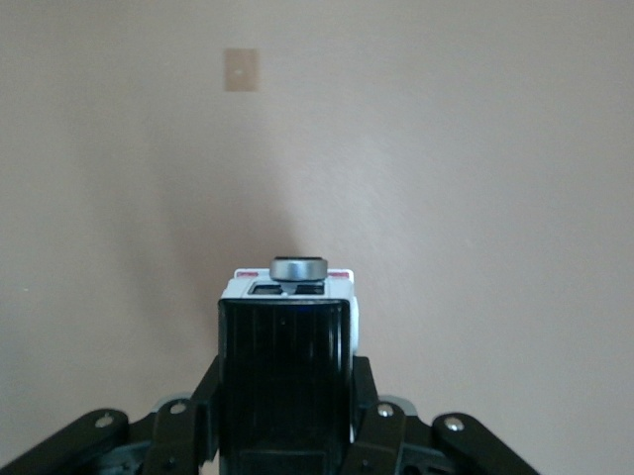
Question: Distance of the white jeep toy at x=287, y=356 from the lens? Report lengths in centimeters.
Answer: 13.4 cm

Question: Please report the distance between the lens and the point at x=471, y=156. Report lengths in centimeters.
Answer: 27.9 cm

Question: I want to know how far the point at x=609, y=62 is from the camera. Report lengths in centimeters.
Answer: 28.0 cm

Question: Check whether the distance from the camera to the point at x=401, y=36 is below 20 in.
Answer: yes

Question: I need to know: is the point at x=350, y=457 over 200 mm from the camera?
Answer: no

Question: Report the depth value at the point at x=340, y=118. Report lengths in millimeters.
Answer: 271 mm

